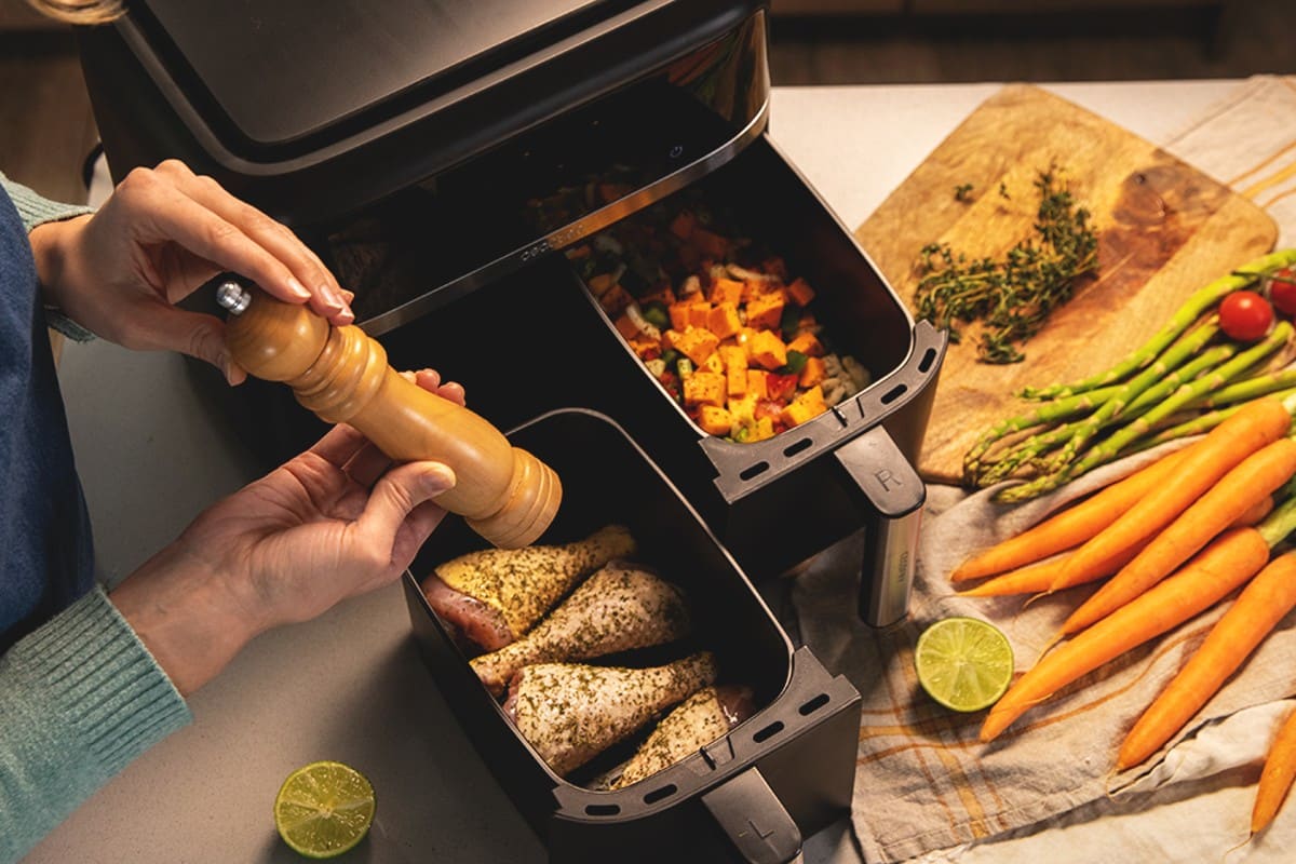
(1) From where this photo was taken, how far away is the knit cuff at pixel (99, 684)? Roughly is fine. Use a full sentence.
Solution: The camera sees the knit cuff at pixel (99, 684) at a depth of 101 centimeters.
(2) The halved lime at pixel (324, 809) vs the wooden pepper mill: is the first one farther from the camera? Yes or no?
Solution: yes
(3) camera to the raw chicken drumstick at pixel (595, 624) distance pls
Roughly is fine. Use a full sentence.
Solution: By my estimate, the raw chicken drumstick at pixel (595, 624) is 117 centimeters from the camera.
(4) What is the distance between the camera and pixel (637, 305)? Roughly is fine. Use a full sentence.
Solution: The estimated depth of pixel (637, 305) from the camera is 130 centimeters.
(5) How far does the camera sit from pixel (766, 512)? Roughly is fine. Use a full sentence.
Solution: The camera is separated from pixel (766, 512) by 118 centimeters.
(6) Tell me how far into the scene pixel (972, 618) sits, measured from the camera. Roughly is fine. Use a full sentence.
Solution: The distance between the lens and pixel (972, 618) is 123 centimeters.
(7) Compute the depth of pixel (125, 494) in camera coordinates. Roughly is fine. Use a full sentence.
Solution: The estimated depth of pixel (125, 494) from the camera is 130 centimeters.
